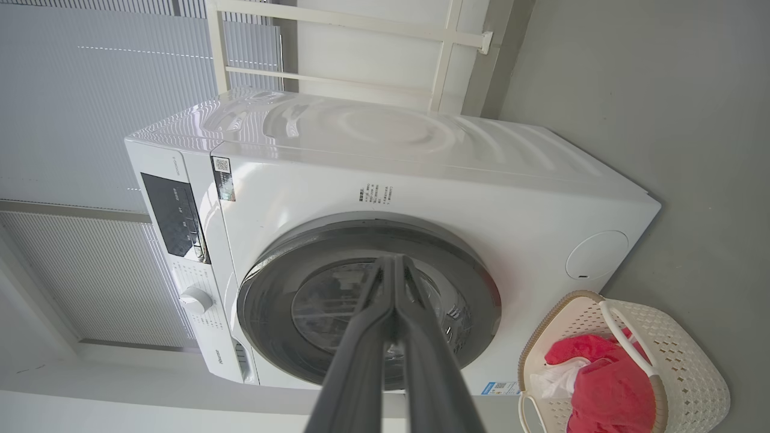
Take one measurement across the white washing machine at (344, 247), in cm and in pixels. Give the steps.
Actual span ≈ 79.2 cm
Edges: (153, 223), (607, 280)
Apparent span = √((607 − 153)² + (280 − 223)²) = 458 px
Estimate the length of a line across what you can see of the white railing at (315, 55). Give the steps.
Actual span ≈ 85.8 cm
Edges: (212, 55), (450, 55)
Apparent span = 450 − 212 = 238 px
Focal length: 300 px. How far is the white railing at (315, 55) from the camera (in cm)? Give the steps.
Depth = focal length × actual span / apparent span = 300 × 85.8 / 238 = 108.2 cm
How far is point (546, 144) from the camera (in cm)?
66.8
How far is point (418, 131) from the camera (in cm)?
62.8
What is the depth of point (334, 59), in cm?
122.4
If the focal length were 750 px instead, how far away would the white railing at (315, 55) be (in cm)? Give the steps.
Depth = focal length × actual span / apparent span = 750 × 85.8 / 238 = 270.4 cm
